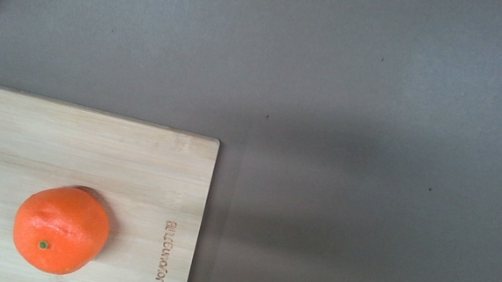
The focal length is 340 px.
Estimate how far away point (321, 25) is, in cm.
27.9
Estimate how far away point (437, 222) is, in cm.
32.6
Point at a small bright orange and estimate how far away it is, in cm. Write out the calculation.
Pixel: (61, 230)
Edges: (24, 258), (96, 198)
Span in the image = √((96 − 24)² + (258 − 198)²) = 94 px
Real span ≈ 7.6 cm
Distance from the camera = focal length × real span ÷ span in the image = 340 × 7.6 ÷ 94 = 27.5 cm
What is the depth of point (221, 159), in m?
0.32
